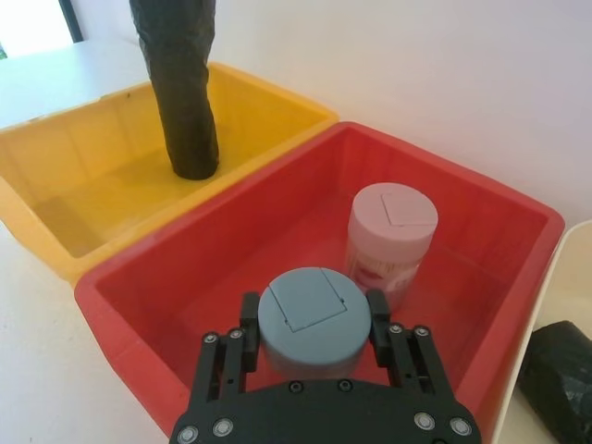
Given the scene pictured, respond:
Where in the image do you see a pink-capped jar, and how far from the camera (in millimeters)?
[390,240], 192 millimeters

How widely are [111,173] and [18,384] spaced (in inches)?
7.81

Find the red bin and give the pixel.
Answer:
[504,277]

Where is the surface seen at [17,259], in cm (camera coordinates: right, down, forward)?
(-21.2, 2.8, 27.2)

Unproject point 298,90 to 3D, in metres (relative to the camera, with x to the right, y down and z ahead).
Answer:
(0.001, -0.149, 0.409)

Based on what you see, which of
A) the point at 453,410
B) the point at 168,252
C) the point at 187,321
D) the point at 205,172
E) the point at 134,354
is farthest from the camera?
the point at 205,172

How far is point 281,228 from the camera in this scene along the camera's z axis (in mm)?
294

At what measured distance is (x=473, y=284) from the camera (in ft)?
0.87

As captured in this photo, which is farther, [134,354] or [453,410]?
[134,354]

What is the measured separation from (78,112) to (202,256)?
18.4 centimetres

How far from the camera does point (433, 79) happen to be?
1.016ft

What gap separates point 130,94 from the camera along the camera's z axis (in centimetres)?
33.2

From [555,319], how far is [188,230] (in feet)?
0.82

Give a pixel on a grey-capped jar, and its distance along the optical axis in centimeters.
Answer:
(314, 317), 15.7 centimeters

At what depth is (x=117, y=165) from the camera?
354mm

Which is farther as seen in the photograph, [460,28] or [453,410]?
[460,28]

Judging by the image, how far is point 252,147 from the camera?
1.269ft

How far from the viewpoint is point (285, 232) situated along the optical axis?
298 millimetres

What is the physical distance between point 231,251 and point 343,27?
0.778ft

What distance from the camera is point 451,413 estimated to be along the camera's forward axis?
101mm
